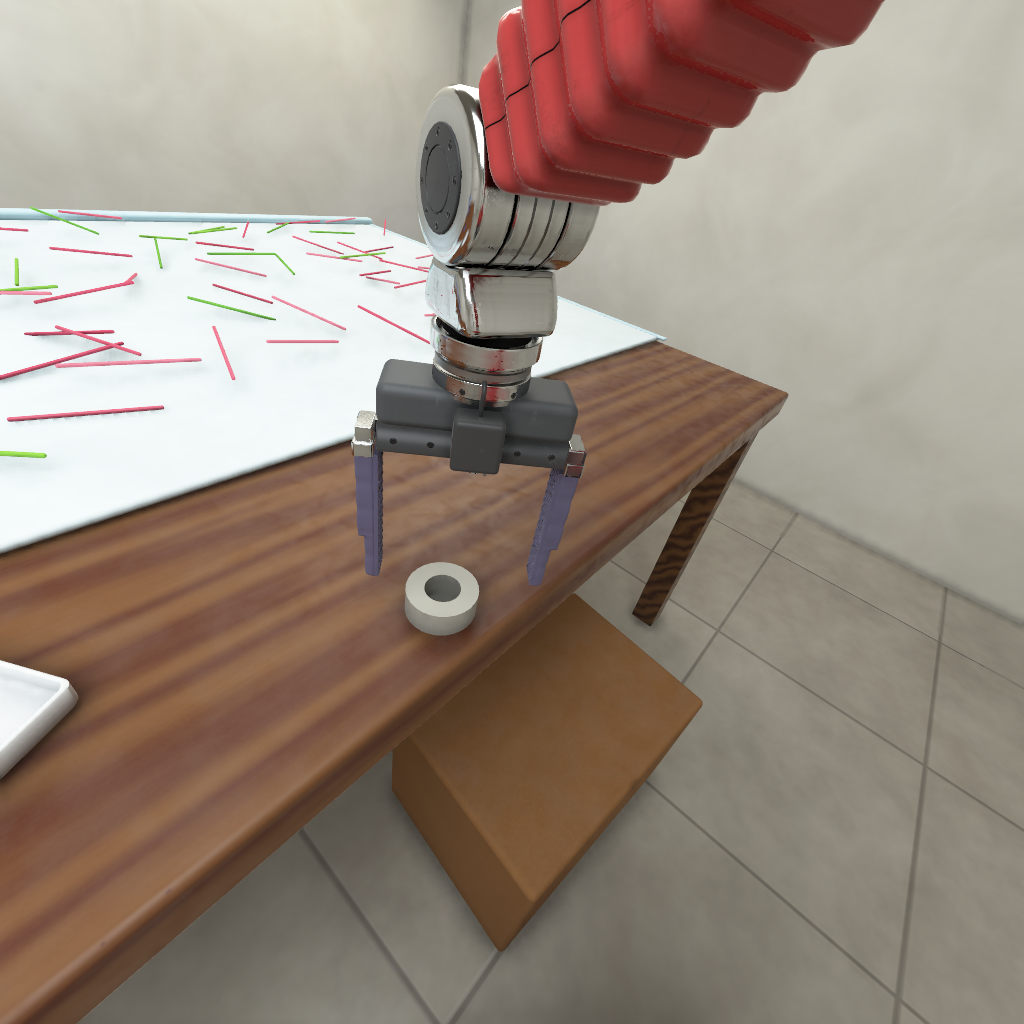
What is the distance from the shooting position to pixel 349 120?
86.54 inches

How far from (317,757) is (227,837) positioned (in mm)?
64

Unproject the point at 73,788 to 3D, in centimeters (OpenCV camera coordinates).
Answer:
(-27.5, 17.4, 30.5)

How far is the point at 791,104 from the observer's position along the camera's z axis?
1.72 m

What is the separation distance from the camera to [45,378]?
64.0cm

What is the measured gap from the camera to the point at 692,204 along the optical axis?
6.678 ft

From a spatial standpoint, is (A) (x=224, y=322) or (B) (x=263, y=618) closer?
(B) (x=263, y=618)

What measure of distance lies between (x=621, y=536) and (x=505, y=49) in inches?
19.90

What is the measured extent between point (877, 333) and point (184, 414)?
220.3cm

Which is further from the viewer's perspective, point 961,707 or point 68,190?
point 68,190

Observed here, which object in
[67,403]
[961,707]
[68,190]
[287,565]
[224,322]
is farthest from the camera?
[68,190]

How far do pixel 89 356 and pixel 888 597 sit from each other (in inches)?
95.11

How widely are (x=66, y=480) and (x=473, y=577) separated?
0.43 m

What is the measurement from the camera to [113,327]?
0.79 m

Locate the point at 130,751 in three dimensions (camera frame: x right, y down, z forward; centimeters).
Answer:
(-25.6, 16.1, 32.6)

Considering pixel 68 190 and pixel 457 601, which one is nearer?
pixel 457 601

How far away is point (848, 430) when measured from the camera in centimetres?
198.2

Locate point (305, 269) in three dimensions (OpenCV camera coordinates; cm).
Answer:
(-52.0, -61.0, 122.2)

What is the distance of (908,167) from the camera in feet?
5.23

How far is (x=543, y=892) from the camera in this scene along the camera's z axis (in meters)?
0.69

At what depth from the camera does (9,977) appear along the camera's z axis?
0.24 m

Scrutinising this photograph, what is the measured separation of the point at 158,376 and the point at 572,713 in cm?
86.7

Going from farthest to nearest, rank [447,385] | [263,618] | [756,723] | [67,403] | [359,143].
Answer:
[359,143], [756,723], [67,403], [263,618], [447,385]
